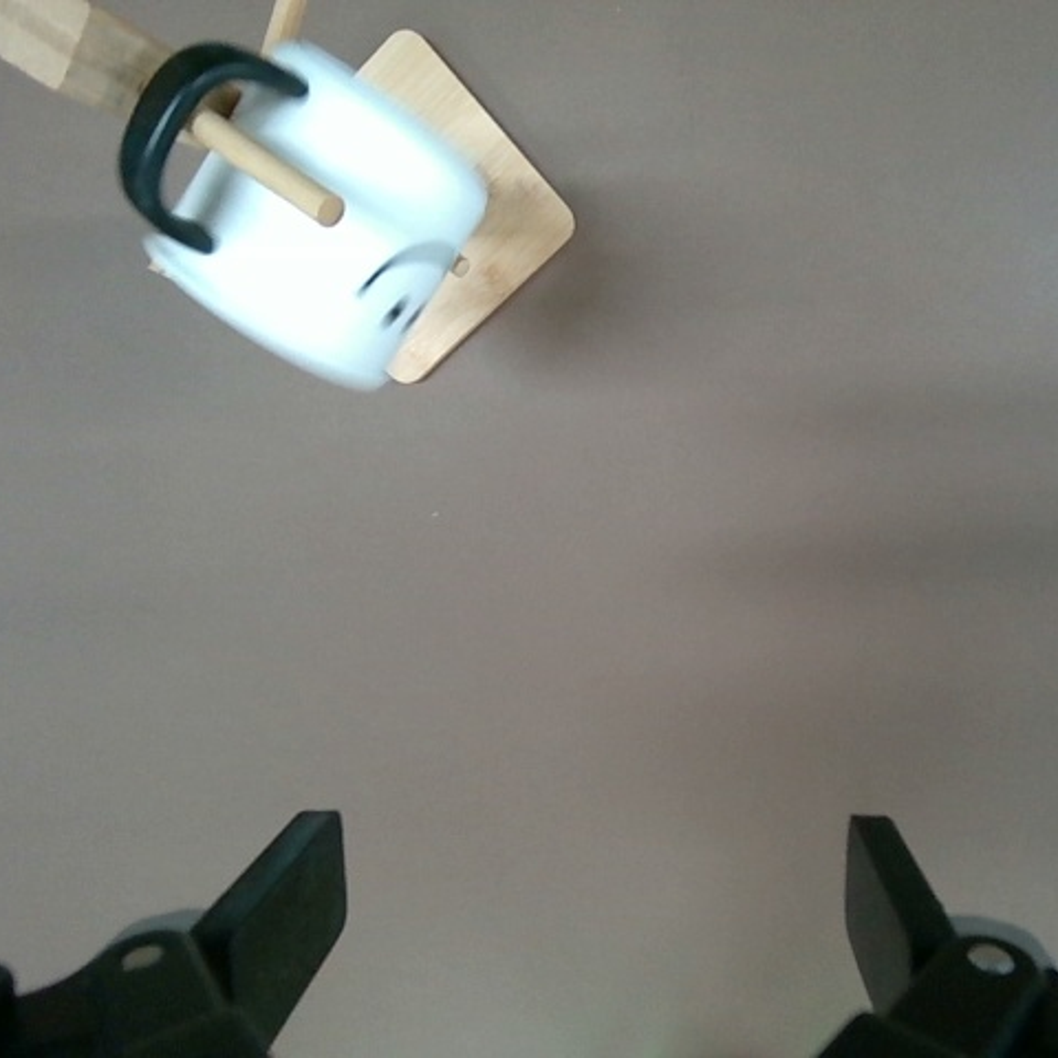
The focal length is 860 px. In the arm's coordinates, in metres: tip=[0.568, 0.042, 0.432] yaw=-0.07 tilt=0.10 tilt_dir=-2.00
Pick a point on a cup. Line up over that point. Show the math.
Cup: at (331, 298)
Spot straight below the gripper: (658, 511)
Error right in the picture ≈ -0.098 m
Error up in the picture ≈ 0.119 m
Picture right, in the arm's axes = (cos(yaw), sin(yaw)) = (cos(-0.07), sin(-0.07)) = (0.998, -0.070)
Picture up, in the arm's axes = (-sin(yaw), cos(yaw)) = (0.070, 0.998)
Move = error right · picture right + error up · picture up = -0.098 · (0.998, -0.070) + 0.119 · (0.070, 0.998) = (-0.089, 0.126) m
Goal = tip + move = (0.568, 0.042) + (-0.089, 0.126) = (0.479, 0.168) m
Distance to move = √((-0.089)² + 0.126²) = 0.154 m
Already lined up (within 0.02 m)? 0.154 ≥ 0.02, so no
